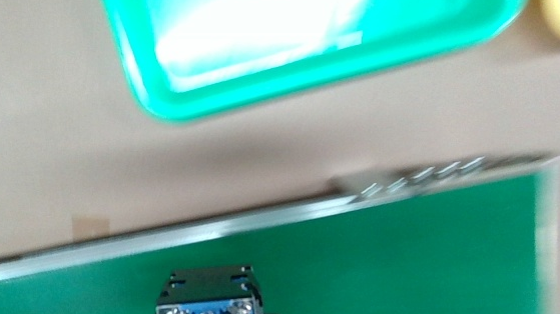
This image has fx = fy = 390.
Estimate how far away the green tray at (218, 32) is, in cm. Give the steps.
Real size ≈ 23.5 cm
Edges: (115, 38), (490, 38)
Size in the image = 490 - 115 = 375 px
Depth = focal length * real size / size in the image = 390 * 23.5 / 375 = 24.4 cm
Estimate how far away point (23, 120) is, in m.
0.278
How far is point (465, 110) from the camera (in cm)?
27.6
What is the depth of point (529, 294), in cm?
24.0
